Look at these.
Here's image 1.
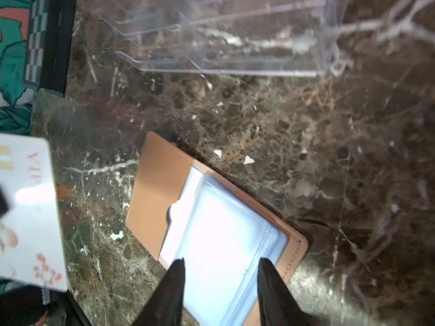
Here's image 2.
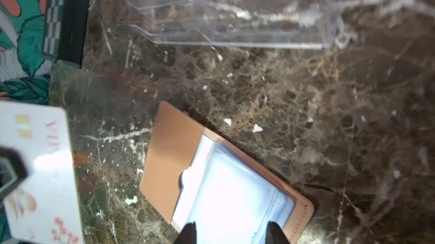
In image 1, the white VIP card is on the left.
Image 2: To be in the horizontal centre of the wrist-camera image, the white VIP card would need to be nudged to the right.
